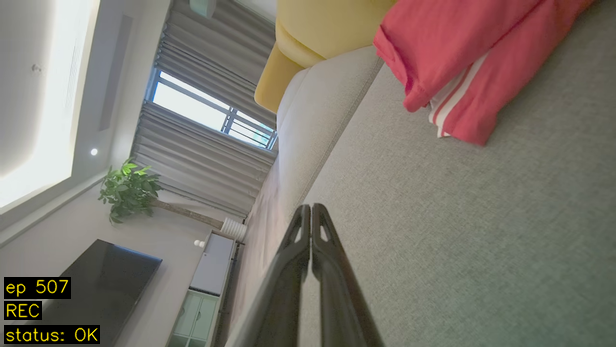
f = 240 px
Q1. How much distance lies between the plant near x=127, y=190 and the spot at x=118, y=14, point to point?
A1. approx 1.97 meters

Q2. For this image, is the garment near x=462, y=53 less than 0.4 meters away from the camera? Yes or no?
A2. yes

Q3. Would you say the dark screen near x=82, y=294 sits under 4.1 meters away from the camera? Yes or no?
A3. yes

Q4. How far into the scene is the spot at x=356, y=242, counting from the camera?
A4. The spot at x=356, y=242 sits about 0.23 meters away.

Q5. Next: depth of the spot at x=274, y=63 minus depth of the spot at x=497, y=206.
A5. 2.32 meters more distance.

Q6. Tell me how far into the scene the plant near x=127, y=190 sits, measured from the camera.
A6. Close to 2.90 meters.

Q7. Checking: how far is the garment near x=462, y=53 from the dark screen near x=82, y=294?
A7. Approximately 2.97 meters.

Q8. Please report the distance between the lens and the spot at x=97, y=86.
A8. Its depth is about 2.68 meters.

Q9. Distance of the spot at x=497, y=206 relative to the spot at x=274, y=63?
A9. I get 2.72 meters.

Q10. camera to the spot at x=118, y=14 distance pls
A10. I'd say 2.45 meters.

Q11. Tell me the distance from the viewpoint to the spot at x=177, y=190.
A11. The camera is 3.92 meters from the spot at x=177, y=190.

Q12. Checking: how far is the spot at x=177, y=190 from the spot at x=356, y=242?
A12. It comes to 4.30 meters.

